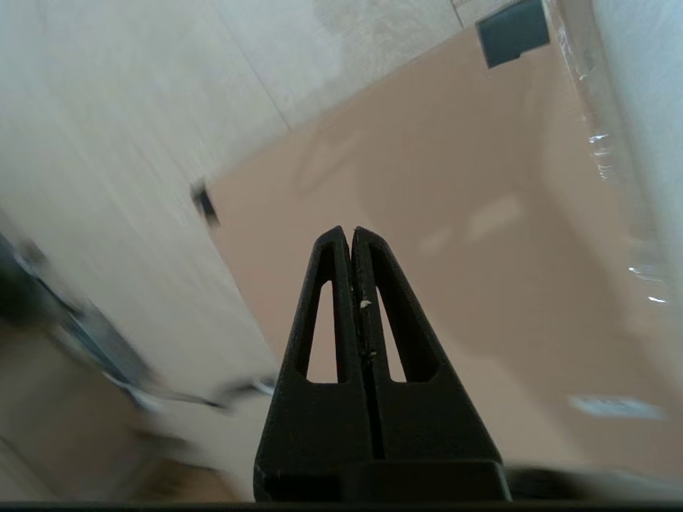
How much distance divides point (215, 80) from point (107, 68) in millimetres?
174

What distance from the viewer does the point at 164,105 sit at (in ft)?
1.852

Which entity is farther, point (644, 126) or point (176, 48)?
point (176, 48)

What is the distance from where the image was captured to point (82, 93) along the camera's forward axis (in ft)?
2.004

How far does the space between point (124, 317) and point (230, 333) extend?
27.5 centimetres

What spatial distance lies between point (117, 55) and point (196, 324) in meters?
0.447

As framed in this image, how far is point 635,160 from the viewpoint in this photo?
1.183 ft

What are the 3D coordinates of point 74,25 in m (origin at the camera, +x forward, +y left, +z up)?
(0.553, 0.340, 0.293)

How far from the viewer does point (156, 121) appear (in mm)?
585

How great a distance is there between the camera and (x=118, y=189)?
690mm

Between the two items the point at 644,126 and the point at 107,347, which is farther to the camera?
the point at 107,347

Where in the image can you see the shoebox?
[459, 214]

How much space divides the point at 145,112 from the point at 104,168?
15.2 centimetres

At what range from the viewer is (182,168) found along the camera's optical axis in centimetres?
61.3

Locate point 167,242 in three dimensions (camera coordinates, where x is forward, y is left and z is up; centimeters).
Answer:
(71.1, 27.9, 2.1)

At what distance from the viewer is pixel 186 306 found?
782 millimetres

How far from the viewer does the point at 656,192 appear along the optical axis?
1.205ft

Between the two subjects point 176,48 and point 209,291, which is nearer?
point 176,48
